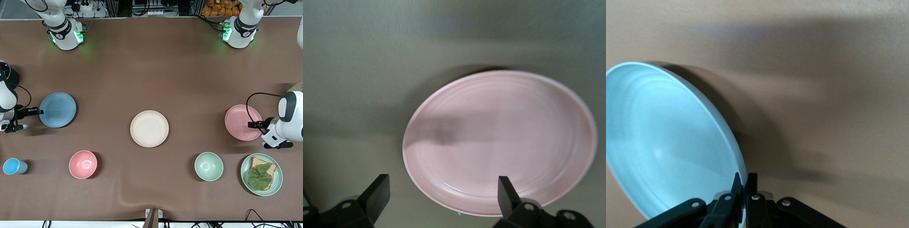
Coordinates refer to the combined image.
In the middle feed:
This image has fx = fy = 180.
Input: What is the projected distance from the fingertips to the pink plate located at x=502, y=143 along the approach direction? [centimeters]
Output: 5.0 cm
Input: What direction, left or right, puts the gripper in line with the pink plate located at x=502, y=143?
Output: right
